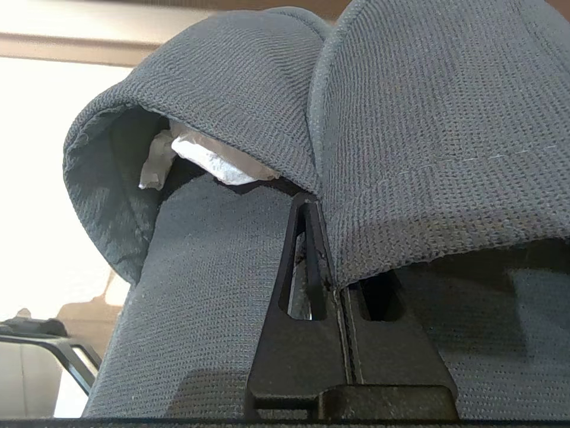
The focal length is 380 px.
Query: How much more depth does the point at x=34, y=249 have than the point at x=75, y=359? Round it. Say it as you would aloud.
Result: Twenty-four centimetres.
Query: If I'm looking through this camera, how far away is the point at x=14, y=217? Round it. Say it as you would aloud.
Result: Sixty-three centimetres.
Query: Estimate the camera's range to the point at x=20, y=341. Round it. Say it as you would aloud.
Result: Thirty-six centimetres.
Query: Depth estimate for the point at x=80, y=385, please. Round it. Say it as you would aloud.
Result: Thirty-five centimetres.
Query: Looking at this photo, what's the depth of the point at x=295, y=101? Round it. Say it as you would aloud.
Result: Fifteen centimetres.
